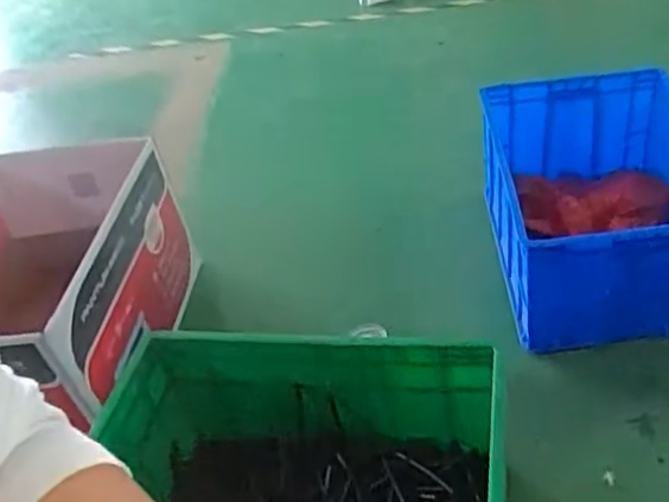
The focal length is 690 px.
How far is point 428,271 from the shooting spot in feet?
7.651

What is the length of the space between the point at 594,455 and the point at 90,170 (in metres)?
1.174

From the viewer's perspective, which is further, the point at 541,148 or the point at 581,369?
the point at 541,148

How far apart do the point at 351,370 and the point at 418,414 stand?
12.6cm

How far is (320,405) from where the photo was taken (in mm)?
1115

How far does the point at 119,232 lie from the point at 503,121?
2.781 ft

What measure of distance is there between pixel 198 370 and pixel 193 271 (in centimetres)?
43.7

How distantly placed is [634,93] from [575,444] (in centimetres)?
74.9

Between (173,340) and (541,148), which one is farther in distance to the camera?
(541,148)

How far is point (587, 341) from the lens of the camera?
4.107 ft

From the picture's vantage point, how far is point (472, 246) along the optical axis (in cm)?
214.7

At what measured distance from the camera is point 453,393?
1032 mm

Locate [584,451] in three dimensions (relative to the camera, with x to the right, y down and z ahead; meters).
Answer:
(0.409, 0.327, 1.119)

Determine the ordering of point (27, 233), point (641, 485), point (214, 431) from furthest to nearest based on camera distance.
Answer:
point (27, 233) → point (214, 431) → point (641, 485)

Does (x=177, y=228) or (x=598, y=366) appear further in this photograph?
(x=177, y=228)

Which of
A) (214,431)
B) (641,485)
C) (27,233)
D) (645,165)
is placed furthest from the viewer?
(27,233)

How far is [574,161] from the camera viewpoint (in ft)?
5.073

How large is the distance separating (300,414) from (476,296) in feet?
4.068

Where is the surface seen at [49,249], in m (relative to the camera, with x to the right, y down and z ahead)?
(-0.652, -0.007, 1.693)

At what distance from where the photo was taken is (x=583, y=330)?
1.253 metres

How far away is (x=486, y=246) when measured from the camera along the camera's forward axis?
211.0 cm

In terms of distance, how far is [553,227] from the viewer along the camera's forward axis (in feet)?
5.431

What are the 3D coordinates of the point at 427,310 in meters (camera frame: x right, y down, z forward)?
(0.330, 0.205, 2.412)
